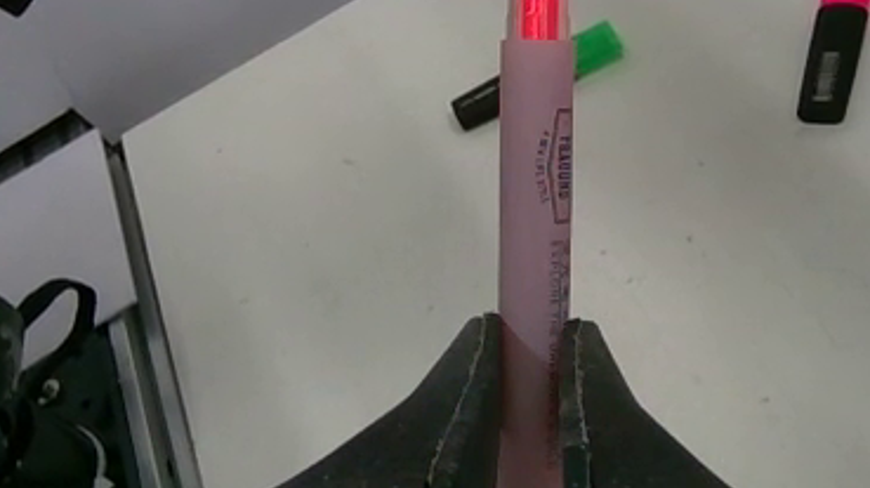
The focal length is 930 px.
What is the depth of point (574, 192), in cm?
49.2
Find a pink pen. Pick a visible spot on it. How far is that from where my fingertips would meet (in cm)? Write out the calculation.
Where the fingertips would meet: pixel (534, 345), depth ≈ 14.9 cm
Pink pen: pixel (538, 41), depth ≈ 13.3 cm
Ahead = object depth − fingertip depth = 13.3 − 14.9 = -1.6 cm
Right of the fingertips ≈ 0.1 cm
Down from the fingertips ≈ -4.6 cm
Distance = √(ahead² + right² + down²) = √((-1.6)² + 0.1² + (-4.6)²) = 4.9 cm
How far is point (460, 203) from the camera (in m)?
0.512
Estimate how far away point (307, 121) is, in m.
0.596
